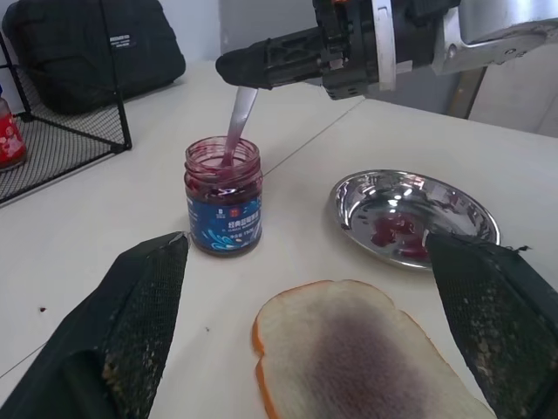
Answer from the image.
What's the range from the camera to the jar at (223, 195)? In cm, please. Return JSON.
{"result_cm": 23.1}
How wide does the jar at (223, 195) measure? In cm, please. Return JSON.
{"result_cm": 5.2}
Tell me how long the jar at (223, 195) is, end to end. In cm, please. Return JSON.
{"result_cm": 8.8}
